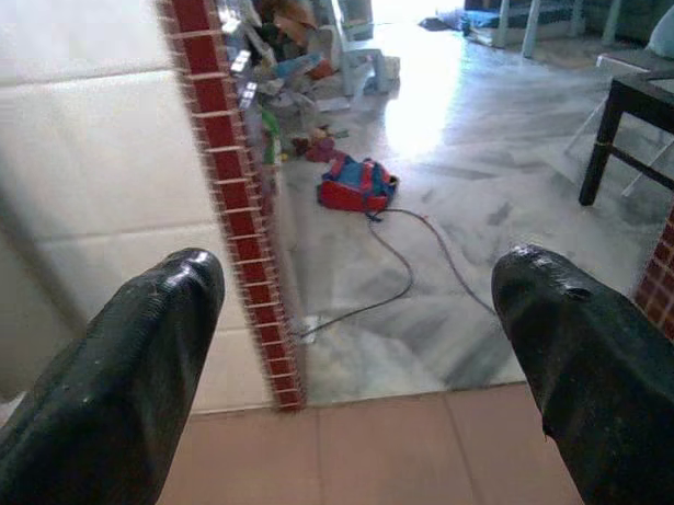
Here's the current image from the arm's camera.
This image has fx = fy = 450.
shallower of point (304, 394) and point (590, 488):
Point (590, 488).
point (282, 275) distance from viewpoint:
0.801 metres.
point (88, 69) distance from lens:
0.513 metres.
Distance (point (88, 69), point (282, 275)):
0.427 metres.
